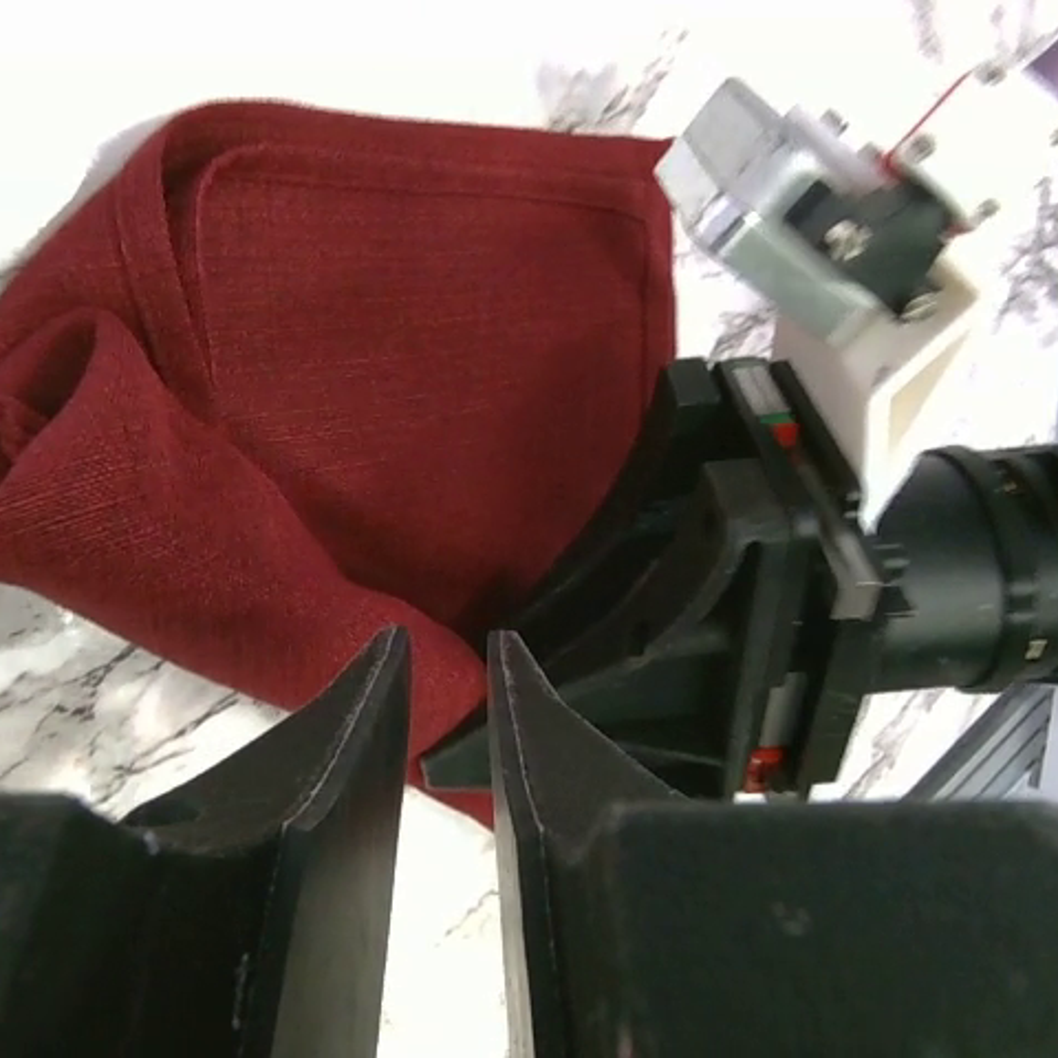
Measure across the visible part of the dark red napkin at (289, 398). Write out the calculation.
Physical span: about 13.8 cm
Edges: (181, 664), (404, 121)
Apparent span = sqrt((404 - 181)^2 + (664 - 121)^2) = 587 px
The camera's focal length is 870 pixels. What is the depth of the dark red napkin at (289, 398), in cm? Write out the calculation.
Depth = focal length * physical span / apparent span = 870 * 13.8 / 587 = 20.5 cm
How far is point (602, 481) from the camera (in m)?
0.276
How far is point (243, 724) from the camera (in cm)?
22.2
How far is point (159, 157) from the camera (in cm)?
16.9
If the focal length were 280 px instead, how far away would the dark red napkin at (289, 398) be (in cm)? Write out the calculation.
Depth = focal length * physical span / apparent span = 280 * 13.8 / 587 = 6.6 cm
